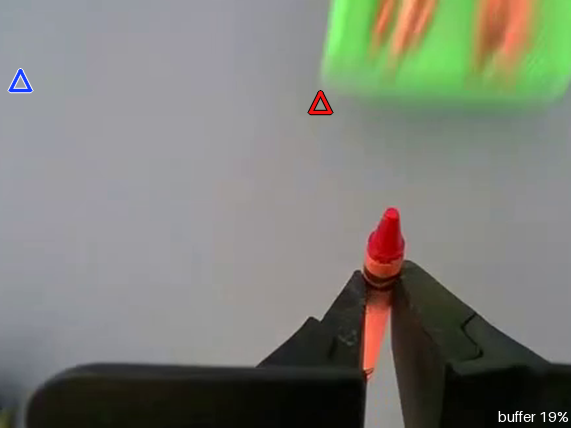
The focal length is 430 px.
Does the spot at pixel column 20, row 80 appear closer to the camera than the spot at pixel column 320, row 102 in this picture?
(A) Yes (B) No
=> (B)
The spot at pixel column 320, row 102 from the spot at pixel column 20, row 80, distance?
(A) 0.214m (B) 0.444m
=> (A)
